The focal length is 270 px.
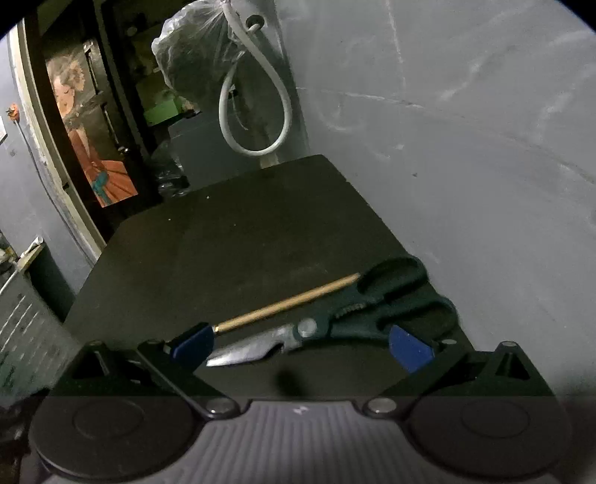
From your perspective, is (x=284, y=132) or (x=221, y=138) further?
(x=221, y=138)

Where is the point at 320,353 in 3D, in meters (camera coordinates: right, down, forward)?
(0.014, 0.069, 0.193)

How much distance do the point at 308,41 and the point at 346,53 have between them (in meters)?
0.173

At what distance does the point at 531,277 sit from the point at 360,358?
0.407 ft

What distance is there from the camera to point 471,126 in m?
0.112

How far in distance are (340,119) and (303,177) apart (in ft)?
0.440

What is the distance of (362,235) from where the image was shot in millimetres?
292

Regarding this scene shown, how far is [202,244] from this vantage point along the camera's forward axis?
1.192 ft

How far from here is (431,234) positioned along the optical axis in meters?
0.206

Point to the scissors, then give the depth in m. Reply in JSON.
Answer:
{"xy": [364, 308], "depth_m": 0.214}

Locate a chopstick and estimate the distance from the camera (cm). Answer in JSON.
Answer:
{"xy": [287, 304], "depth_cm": 23.6}

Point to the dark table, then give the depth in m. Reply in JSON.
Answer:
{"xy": [241, 239], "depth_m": 0.347}

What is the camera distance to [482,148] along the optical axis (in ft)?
0.362

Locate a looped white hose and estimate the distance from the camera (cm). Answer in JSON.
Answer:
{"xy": [256, 104], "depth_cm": 69.4}

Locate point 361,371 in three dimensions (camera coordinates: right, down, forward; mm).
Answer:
(41, 77, 174)

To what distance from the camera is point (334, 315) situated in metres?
0.212

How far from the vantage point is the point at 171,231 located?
427 millimetres

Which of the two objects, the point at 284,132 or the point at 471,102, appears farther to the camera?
the point at 284,132

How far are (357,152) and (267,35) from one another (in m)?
0.562

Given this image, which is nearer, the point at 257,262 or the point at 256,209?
the point at 257,262

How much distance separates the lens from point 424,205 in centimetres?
20.3
